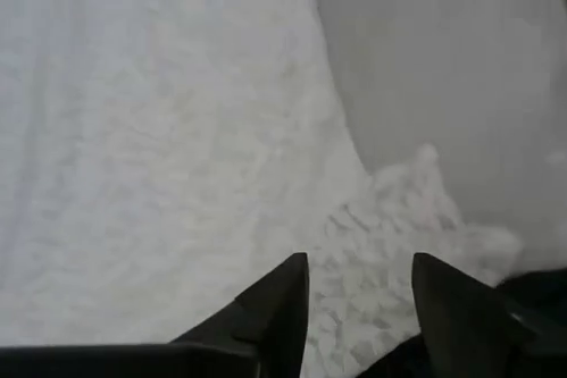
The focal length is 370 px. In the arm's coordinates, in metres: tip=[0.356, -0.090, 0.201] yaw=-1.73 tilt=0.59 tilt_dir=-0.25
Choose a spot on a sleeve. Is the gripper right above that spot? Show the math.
Sleeve: pixel (415, 227)
Where the gripper would land: (325, 287)
Offset right in the picture: about 0.076 m
Offset up in the picture: about 0.050 m
Picture right, in the arm's axes = (cos(yaw), sin(yaw)) = (cos(-1.73), sin(-1.73)) = (-0.159, -0.987)
Picture up, in the arm's axes = (-sin(yaw), cos(yaw)) = (0.987, -0.159)
Move = offset right * picture right + offset up * picture up = 0.076 * (-0.159, -0.987) + 0.050 * (0.987, -0.159) = (0.037, -0.083) m
New position = tip + move = (0.356, -0.090) + (0.037, -0.083) = (0.393, -0.173) m
Length of the move = sqrt(0.037^2 + (-0.083)^2) = 0.091 m
Lined up (within 0.02 m)? 0.091 >= 0.02, so no
